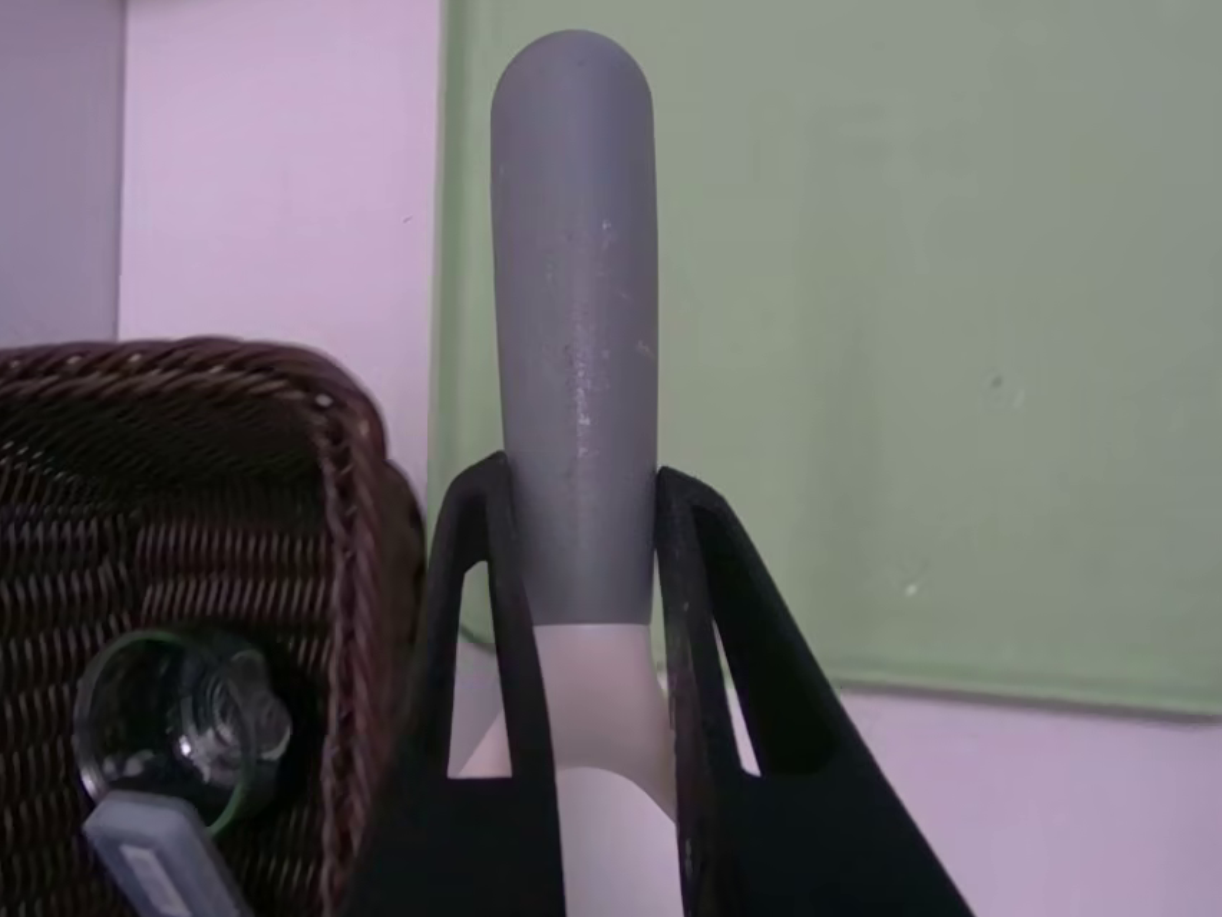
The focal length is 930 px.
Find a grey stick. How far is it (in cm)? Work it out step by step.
Location: (572, 102)
Edges: (498, 329), (656, 326)
Apparent size = √((656 − 498)² + (329 − 326)²) = 158 px
Actual size ≈ 2.9 cm
Distance from the camera = focal length × actual size / apparent size = 930 × 2.9 / 158 = 17.1 cm
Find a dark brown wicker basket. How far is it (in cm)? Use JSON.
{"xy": [121, 485], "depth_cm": 37.2}
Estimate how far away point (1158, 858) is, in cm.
25.2
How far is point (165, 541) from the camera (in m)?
0.378
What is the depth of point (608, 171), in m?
0.164
